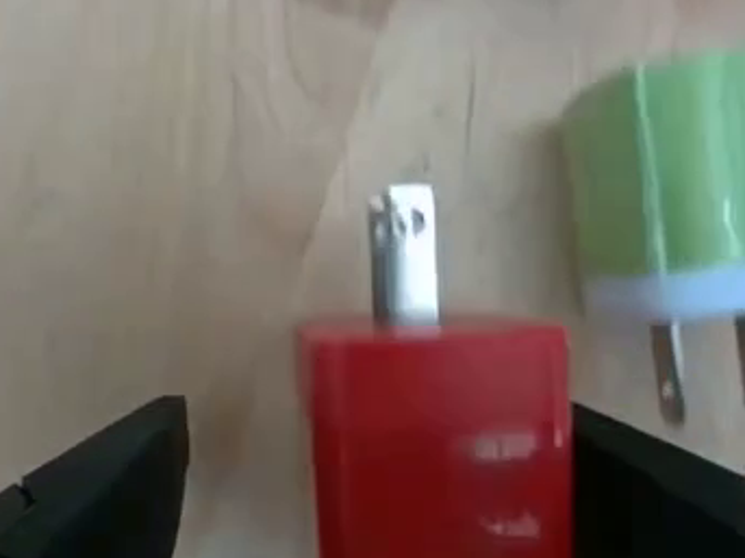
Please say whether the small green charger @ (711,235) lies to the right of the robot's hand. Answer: yes
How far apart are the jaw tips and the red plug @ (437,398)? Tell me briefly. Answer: Distance from the claw tips to the red plug @ (437,398) is estimated at 0.034 m.
